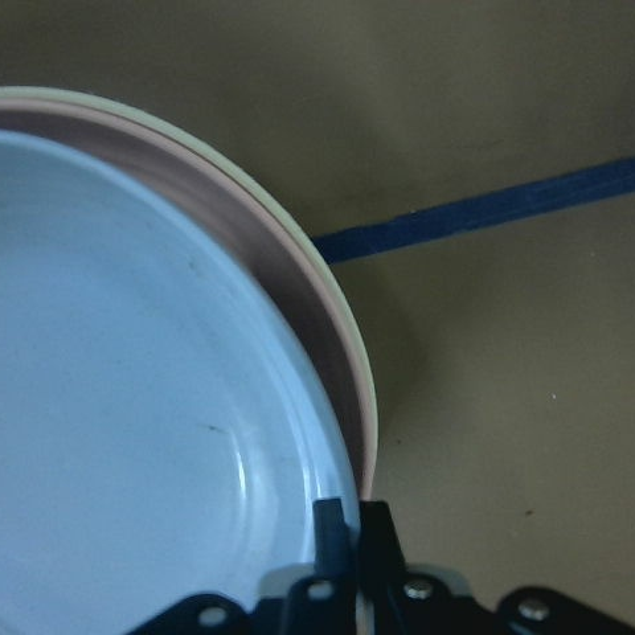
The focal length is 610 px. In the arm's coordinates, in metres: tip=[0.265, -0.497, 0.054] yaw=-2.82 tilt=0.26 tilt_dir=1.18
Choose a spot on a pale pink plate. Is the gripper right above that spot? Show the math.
Pale pink plate: pixel (226, 187)
Where the gripper would land: (361, 483)
Error right in the picture ~ -0.035 m
Error up in the picture ~ 0.090 m
Picture right, in the arm's axes = (cos(yaw), sin(yaw)) = (cos(-2.82), sin(-2.82)) = (-0.949, -0.316)
Picture up, in the arm's axes = (-sin(yaw), cos(yaw)) = (0.316, -0.949)
Move = error right * picture right + error up * picture up = -0.035 * (-0.949, -0.316) + 0.090 * (0.316, -0.949) = (0.062, -0.074) m
Goal = tip + move = (0.265, -0.497) + (0.062, -0.074) = (0.327, -0.571) m
Distance to move = sqrt(0.062**2 + (-0.074)**2) = 0.097 m
Lined up (within 0.02 m)? 0.097 >= 0.02, so no
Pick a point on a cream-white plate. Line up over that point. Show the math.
Cream-white plate: pixel (52, 93)
Where the gripper would land: (361, 483)
Error right in the picture ~ -0.081 m
Error up in the picture ~ 0.114 m
Picture right, in the arm's axes = (cos(yaw), sin(yaw)) = (cos(-2.82), sin(-2.82)) = (-0.949, -0.316)
Picture up, in the arm's axes = (-sin(yaw), cos(yaw)) = (0.316, -0.949)
Move = error right * picture right + error up * picture up = -0.081 * (-0.949, -0.316) + 0.114 * (0.316, -0.949) = (0.113, -0.083) m
Goal = tip + move = (0.265, -0.497) + (0.113, -0.083) = (0.378, -0.580) m
Distance to move = sqrt(0.113**2 + (-0.083)**2) = 0.140 m
Lined up before the move (within 0.02 m)? 0.140 >= 0.02, so no
